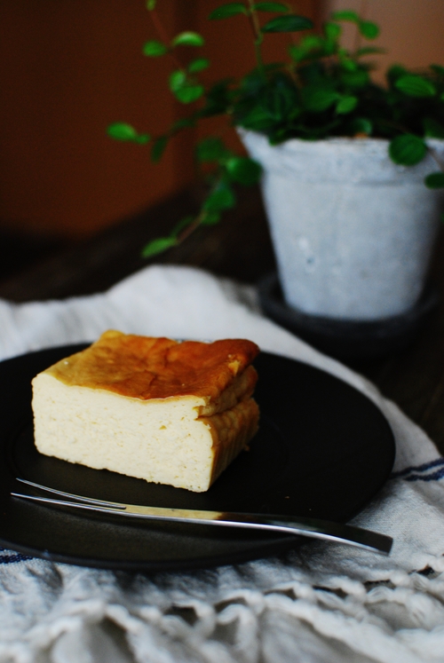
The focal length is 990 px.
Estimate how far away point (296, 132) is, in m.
0.49
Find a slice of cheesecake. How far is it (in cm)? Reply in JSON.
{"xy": [149, 407], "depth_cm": 39.7}
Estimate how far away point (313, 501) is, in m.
0.37
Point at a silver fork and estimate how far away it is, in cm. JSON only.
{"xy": [224, 518], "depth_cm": 36.1}
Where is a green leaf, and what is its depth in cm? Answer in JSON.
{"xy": [288, 24], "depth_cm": 45.1}
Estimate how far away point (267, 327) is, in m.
0.54
